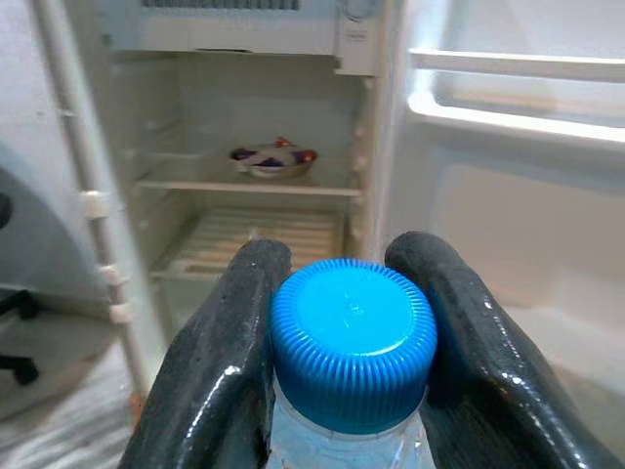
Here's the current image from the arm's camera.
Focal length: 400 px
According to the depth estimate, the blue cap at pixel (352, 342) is 6 centimeters from the camera.
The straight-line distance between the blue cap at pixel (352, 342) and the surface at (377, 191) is 39 centimeters.
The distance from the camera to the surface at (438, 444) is 7 centimeters.
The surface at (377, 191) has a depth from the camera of 44 centimeters.
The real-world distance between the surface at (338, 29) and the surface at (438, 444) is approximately 55 centimeters.
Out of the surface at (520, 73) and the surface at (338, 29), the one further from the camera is the surface at (338, 29).
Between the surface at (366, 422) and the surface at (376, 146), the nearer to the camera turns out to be the surface at (366, 422).
